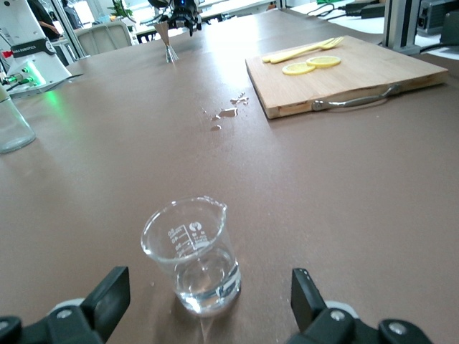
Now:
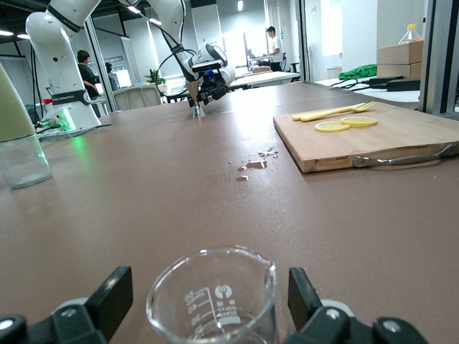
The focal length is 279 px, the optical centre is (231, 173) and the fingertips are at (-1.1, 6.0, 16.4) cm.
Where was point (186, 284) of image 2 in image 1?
[166, 225]
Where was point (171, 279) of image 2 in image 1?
[155, 224]
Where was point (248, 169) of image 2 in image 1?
[221, 118]
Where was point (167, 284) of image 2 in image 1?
[152, 227]
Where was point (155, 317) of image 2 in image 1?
[148, 248]
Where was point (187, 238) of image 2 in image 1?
[170, 186]
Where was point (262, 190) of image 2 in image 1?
[232, 138]
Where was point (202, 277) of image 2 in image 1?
[178, 219]
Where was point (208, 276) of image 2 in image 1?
[182, 218]
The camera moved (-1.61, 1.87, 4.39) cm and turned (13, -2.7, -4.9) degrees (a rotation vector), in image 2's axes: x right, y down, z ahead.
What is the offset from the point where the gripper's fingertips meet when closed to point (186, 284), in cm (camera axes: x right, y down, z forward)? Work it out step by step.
Same point in image 1: (166, 225)
Lens distortion: small, but the shift is too small to rely on once the turn is undone
Depth by eye ≈ 18.4 cm
Right of the camera = (x - centre x) × depth / focal length = (186 - 231) × 18.4 / 279 = -3.0 cm
Down from the camera = (y - centre y) × depth / focal length = (284 - 173) × 18.4 / 279 = 7.3 cm
Offset = (right, down, depth) - fingertips = (-3.0, 7.3, 18.4) - (-1.1, 6.0, 16.4) = (-1.9, 1.3, 2.0) cm
Would the fingertips close on that exact spot? no
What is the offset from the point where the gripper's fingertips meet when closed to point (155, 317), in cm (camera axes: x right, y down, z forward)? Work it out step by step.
Same point in image 1: (148, 248)
Lens distortion: small
With the camera's turn undone = (148, 248) rotated by (-13, 2.7, 4.9) degrees = (146, 312)
Shift in x = 146 - 155 = -9 px, too small to triangulate
Depth by eye ≈ 15.7 cm
Right of the camera = (x - centre x) × depth / focal length = (155 - 231) × 15.7 / 279 = -4.3 cm
Down from the camera = (y - centre y) × depth / focal length = (317 - 173) × 15.7 / 279 = 8.1 cm
Offset = (right, down, depth) - fingertips = (-4.3, 8.1, 15.7) - (-1.1, 6.0, 16.4) = (-3.2, 2.1, -0.7) cm
Would the fingertips close on that exact spot? no
